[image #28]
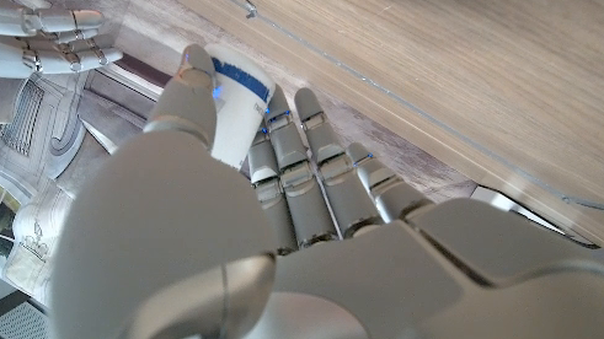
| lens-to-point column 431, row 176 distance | 64.2 centimeters |
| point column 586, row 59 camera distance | 14.5 centimeters |
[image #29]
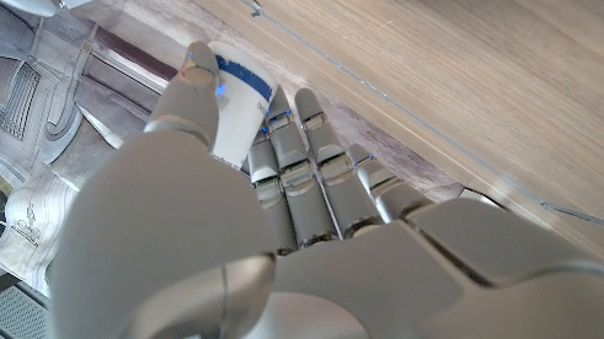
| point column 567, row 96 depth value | 17.0 centimeters |
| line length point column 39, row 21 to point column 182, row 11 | 42.6 centimeters |
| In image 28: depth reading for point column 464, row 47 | 18.8 centimeters |
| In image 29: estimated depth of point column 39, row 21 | 66.8 centimeters |
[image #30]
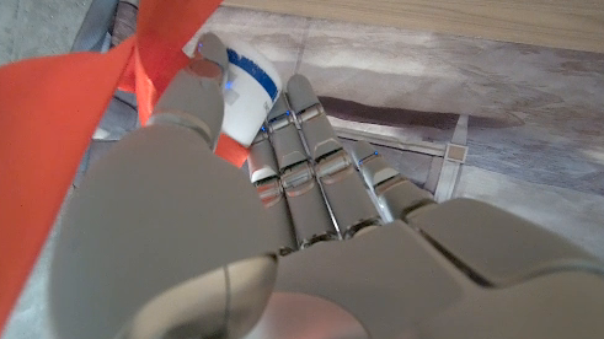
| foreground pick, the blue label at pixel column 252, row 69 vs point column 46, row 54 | The blue label at pixel column 252, row 69 |
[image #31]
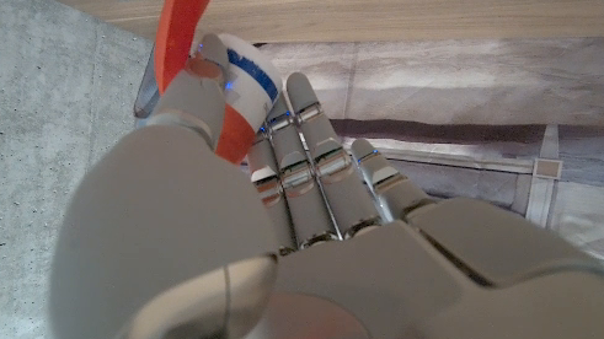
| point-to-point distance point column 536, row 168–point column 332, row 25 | 37.6 centimeters |
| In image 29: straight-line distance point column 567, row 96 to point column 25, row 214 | 107.7 centimeters |
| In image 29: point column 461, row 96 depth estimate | 25.1 centimeters |
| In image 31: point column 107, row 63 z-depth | 72.3 centimeters |
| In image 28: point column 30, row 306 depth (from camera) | 123.8 centimeters |
